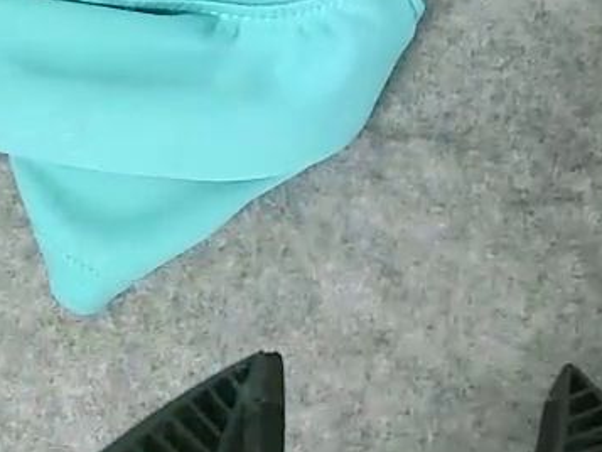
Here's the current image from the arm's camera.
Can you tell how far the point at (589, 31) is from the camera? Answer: Approximately 243 mm.
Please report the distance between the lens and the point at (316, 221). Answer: Roughly 250 mm from the viewpoint.
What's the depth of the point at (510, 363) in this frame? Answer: About 258 mm.
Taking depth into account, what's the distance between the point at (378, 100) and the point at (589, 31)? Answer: Around 71 mm, point to point.
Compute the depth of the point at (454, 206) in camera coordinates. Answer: It's about 250 mm away.
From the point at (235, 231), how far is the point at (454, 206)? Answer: About 73 mm, straight-line.
